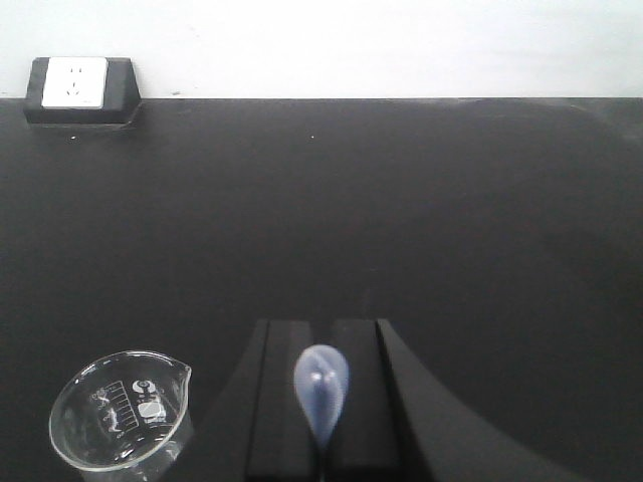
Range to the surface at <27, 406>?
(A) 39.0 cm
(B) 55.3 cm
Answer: A
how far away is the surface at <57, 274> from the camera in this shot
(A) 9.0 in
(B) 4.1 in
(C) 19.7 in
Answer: C
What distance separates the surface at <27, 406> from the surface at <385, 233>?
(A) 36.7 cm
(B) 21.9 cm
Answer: A
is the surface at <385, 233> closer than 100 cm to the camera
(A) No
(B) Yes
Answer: B
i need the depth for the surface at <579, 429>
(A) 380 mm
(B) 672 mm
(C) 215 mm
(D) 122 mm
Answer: A
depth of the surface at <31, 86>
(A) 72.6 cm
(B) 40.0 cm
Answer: A
